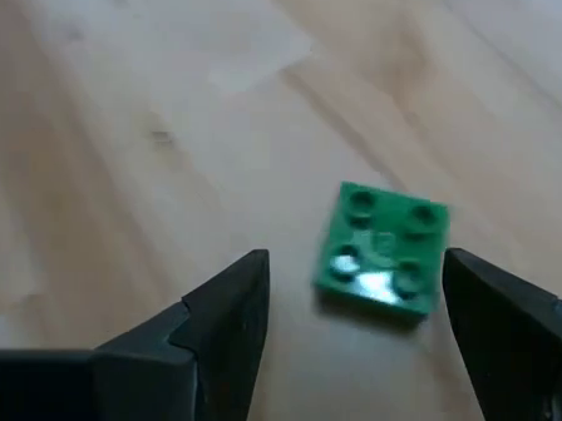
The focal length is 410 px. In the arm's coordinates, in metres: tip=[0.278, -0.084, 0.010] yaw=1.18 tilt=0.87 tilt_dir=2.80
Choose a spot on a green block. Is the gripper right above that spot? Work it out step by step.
Green block: pixel (383, 249)
Going straight down, the gripper lands at: (357, 267)
Error right in the picture ≈ 0.007 m
Error up in the picture ≈ 0.005 m
Picture right, in the arm's axes = (cos(yaw), sin(yaw)) = (cos(1.18), sin(1.18)) = (0.381, 0.925)
Picture up, in the arm's axes = (-sin(yaw), cos(yaw)) = (-0.925, 0.381)
Move = error right × picture right + error up × picture up = 0.007 × (0.381, 0.925) + 0.005 × (-0.925, 0.381) = (-0.002, 0.008) m
New position = tip + move = (0.278, -0.084) + (-0.002, 0.008) = (0.276, -0.076) m
Length of the move = √((-0.002)² + 0.008²) = 0.008 m
Lined up (within 0.02 m)? 0.008 < 0.02, so yes
